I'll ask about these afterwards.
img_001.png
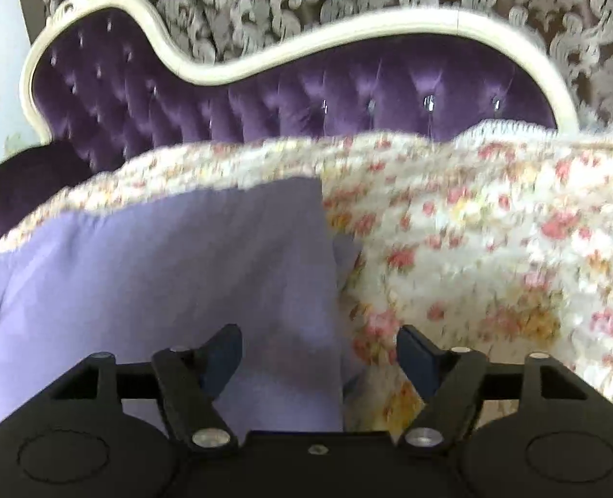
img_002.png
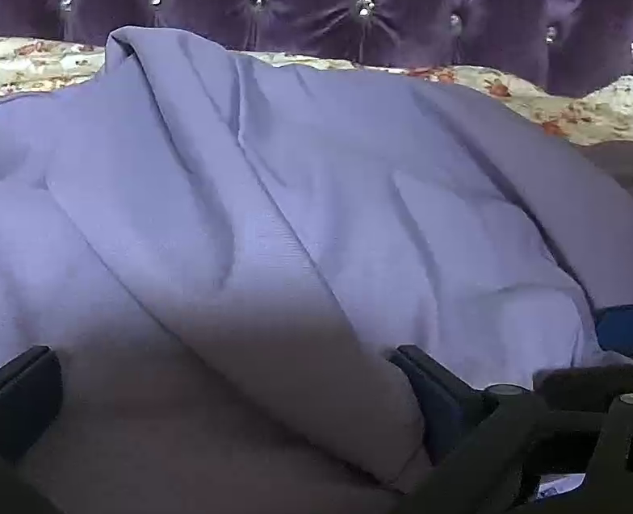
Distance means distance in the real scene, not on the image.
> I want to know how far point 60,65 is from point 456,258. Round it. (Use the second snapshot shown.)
40 cm
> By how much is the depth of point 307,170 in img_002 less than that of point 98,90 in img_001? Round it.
57 cm
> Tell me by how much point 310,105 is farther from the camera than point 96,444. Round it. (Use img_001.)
55 cm
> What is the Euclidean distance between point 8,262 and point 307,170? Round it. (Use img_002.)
10 cm
